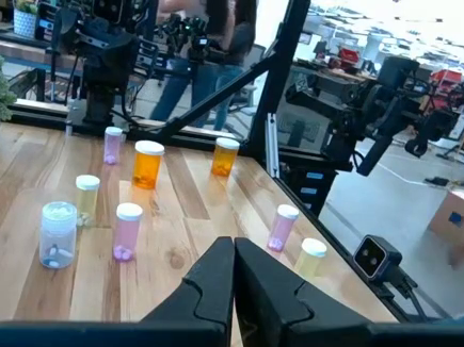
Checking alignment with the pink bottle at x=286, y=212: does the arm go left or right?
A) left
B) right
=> B) right
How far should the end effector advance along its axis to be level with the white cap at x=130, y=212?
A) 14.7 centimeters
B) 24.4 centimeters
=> B) 24.4 centimeters
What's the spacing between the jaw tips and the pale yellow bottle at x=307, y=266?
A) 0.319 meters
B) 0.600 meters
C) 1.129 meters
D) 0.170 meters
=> A) 0.319 meters
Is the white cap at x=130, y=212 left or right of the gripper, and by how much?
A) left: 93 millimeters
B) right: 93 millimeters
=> A) left: 93 millimeters
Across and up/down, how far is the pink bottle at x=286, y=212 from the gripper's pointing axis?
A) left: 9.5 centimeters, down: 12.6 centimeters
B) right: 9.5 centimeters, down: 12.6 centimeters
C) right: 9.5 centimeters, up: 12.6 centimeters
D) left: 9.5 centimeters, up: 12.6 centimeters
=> B) right: 9.5 centimeters, down: 12.6 centimeters
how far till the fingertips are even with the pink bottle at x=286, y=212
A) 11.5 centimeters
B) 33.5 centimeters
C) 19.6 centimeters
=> B) 33.5 centimeters
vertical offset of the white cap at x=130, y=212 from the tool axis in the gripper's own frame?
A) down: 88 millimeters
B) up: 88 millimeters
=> A) down: 88 millimeters
